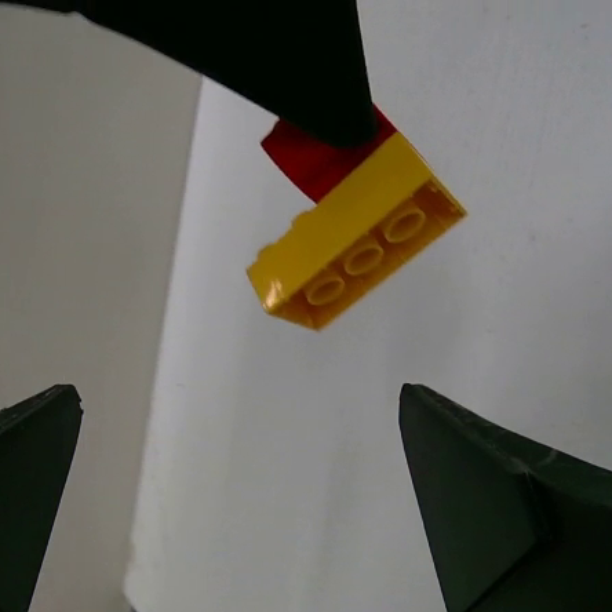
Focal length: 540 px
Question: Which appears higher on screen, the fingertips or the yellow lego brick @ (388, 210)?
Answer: the yellow lego brick @ (388, 210)

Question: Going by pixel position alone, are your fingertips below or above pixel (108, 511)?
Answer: above

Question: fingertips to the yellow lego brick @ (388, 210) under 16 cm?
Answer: yes

